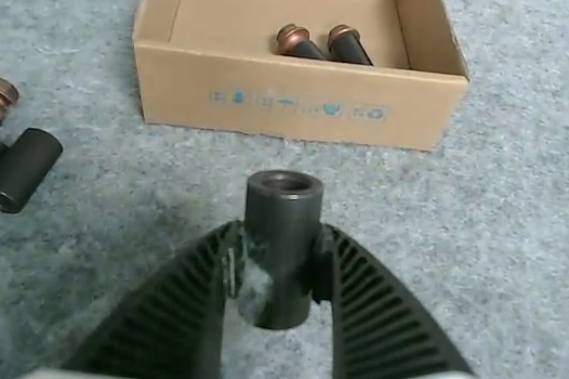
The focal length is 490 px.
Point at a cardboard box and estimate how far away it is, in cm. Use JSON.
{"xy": [293, 106], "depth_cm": 23.1}
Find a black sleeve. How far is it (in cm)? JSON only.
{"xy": [283, 204], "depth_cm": 11.7}
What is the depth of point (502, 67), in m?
0.320
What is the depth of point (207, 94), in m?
0.224
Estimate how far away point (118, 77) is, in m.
0.257
